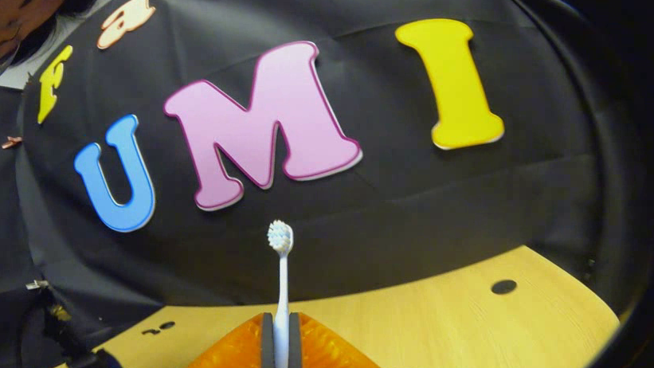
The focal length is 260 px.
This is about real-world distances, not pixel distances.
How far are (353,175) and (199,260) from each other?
1.435ft

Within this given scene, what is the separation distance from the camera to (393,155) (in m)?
0.453

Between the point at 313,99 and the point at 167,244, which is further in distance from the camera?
the point at 167,244

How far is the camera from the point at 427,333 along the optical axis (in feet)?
1.061

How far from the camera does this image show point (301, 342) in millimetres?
90

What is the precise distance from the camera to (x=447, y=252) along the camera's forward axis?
48.5 centimetres

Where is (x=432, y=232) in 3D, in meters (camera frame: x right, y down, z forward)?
(0.218, 0.106, 0.478)

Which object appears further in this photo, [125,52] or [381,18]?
[125,52]

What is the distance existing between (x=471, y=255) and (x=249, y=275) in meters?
0.516

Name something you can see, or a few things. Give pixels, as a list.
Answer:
- toothbrush (281,280)

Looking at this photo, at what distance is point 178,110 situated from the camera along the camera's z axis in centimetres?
45.9

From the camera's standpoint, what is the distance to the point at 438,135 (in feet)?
1.423

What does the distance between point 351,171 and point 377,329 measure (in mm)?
327

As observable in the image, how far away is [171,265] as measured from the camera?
0.567 meters

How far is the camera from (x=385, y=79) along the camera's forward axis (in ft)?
1.398

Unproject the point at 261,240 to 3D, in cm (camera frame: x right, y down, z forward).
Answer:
(-13.6, 13.5, 51.5)

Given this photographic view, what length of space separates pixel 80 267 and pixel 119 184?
45.3cm
